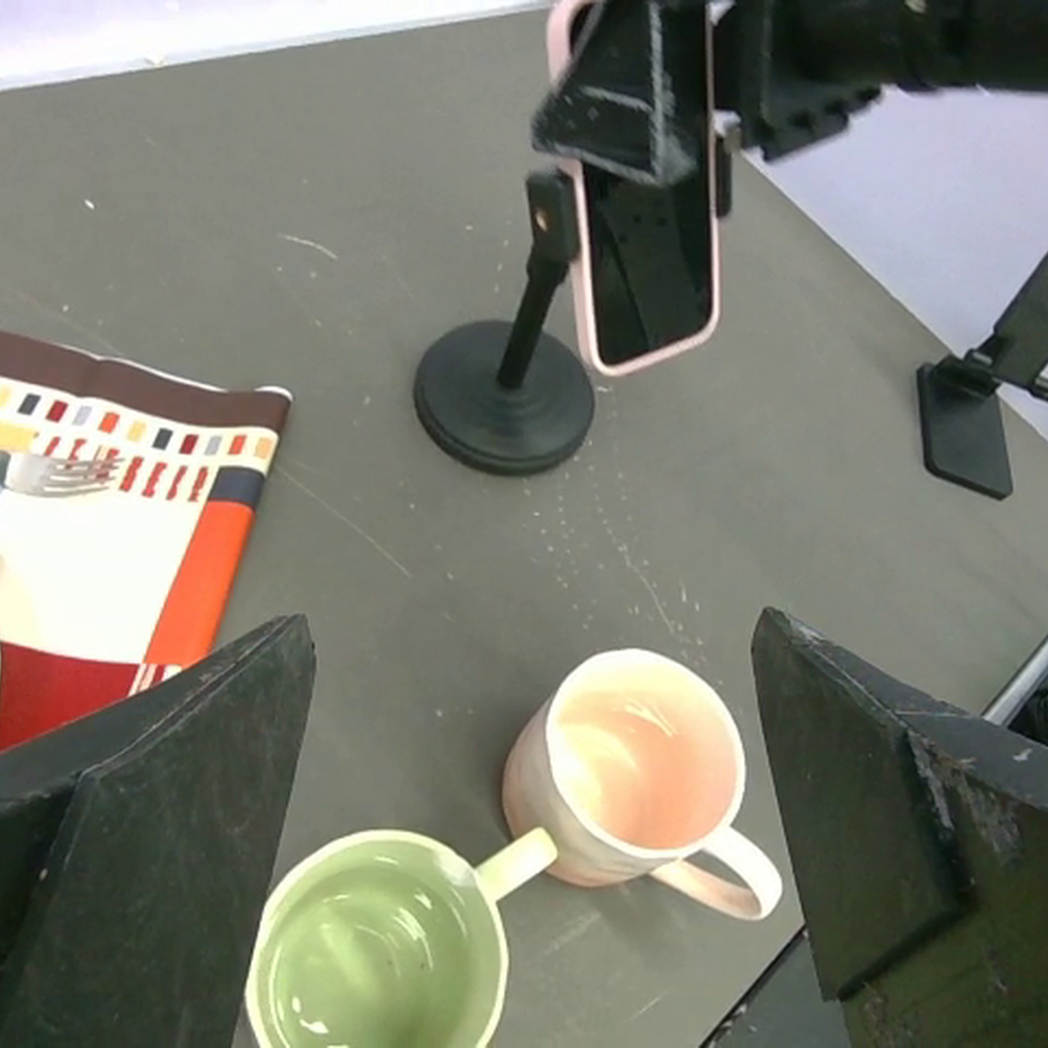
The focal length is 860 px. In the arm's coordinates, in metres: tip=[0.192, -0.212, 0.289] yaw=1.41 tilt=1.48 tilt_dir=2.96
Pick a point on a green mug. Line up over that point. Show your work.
Green mug: at (378, 944)
Spot straight below the gripper: (361, 909)
Error right in the image ≈ 0.009 m
Error up in the image ≈ -0.013 m
Image right, in the arm's axes = (cos(yaw), sin(yaw)) = (cos(1.41), sin(1.41)) = (0.160, 0.987)
Image up, in the arm's axes = (-sin(yaw), cos(yaw)) = (-0.987, 0.160)
Move = error right × image right + error up × image up = 0.009 × (0.160, 0.987) + (-0.013) × (-0.987, 0.160) = (0.014, 0.007) m
Target = tip + move = (0.192, -0.212) + (0.014, 0.007) = (0.206, -0.205) m
Length of the move = √(0.014² + 0.007²) = 0.016 m
Lined up before the move (within 0.02 m)? 0.016 < 0.02, so yes
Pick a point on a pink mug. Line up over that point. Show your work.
Pink mug: at (627, 765)
Spot straight below the gripper: (361, 909)
Error right in the image ≈ 0.125 m
Error up in the image ≈ 0.077 m
Image right, in the arm's axes = (cos(yaw), sin(yaw)) = (cos(1.41), sin(1.41)) = (0.160, 0.987)
Image up, in the arm's axes = (-sin(yaw), cos(yaw)) = (-0.987, 0.160)
Move = error right × image right + error up × image up = 0.125 × (0.160, 0.987) + 0.077 × (-0.987, 0.160) = (-0.056, 0.136) m
Target = tip + move = (0.192, -0.212) + (-0.056, 0.136) = (0.136, -0.076) m
Length of the move = √((-0.056)² + 0.136²) = 0.147 m
Lined up before the move (within 0.02 m)? 0.147 ≥ 0.02, so no
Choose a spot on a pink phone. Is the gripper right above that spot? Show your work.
Pink phone: at (647, 239)
Spot straight below the gripper: (361, 909)
Error right in the image ≈ 0.071 m
Error up in the image ≈ 0.236 m
Image right, in the arm's axes = (cos(yaw), sin(yaw)) = (cos(1.41), sin(1.41)) = (0.160, 0.987)
Image up, in the arm's axes = (-sin(yaw), cos(yaw)) = (-0.987, 0.160)
Move = error right × image right + error up × image up = 0.071 × (0.160, 0.987) + 0.236 × (-0.987, 0.160) = (-0.222, 0.108) m
Target = tip + move = (0.192, -0.212) + (-0.222, 0.108) = (-0.030, -0.104) m
Length of the move = √((-0.222)² + 0.108²) = 0.247 m
Lined up (within 0.02 m)? 0.247 ≥ 0.02, so no
